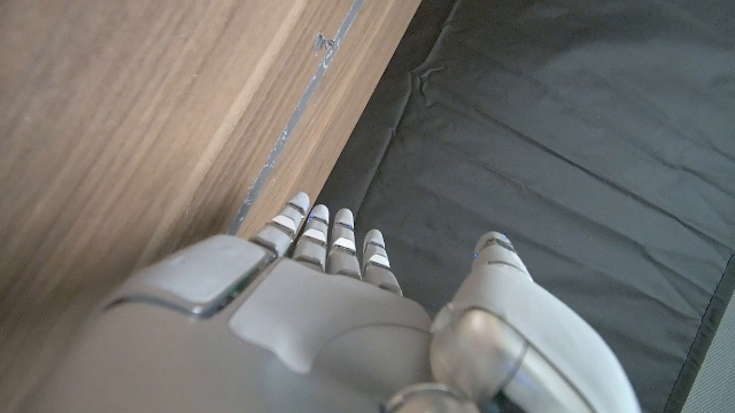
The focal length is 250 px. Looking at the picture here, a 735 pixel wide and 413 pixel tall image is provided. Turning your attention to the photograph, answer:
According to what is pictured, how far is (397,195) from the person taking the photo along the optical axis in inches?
19.91

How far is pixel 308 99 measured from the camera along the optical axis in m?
0.250

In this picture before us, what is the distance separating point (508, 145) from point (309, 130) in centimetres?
41.9

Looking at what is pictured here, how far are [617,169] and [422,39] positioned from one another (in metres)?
0.477

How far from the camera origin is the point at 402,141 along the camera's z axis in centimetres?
50.9

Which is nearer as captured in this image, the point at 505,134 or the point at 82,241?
the point at 82,241

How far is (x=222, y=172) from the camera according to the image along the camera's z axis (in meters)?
0.173

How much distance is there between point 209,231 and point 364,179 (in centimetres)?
33.6

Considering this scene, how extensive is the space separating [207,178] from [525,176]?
21.78 inches

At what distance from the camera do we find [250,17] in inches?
5.28

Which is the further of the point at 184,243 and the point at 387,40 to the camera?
the point at 387,40

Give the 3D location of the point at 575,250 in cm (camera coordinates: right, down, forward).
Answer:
(41.8, 6.7, 52.4)

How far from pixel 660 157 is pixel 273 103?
2.504 ft

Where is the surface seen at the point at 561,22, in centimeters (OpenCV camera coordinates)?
(39.6, -37.5, 53.5)

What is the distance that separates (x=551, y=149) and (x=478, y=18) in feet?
0.971

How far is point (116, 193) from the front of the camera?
10.9cm

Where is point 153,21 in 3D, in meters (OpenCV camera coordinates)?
(-0.079, -0.065, 0.092)

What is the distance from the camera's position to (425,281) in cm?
50.7

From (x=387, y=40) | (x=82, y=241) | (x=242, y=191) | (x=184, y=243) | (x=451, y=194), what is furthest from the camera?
(x=451, y=194)

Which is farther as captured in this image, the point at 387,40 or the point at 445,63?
the point at 445,63

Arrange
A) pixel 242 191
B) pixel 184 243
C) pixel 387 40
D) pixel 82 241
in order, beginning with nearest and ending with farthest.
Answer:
pixel 82 241 → pixel 184 243 → pixel 242 191 → pixel 387 40

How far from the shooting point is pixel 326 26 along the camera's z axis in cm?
21.7

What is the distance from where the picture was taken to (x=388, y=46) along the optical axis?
46.1cm
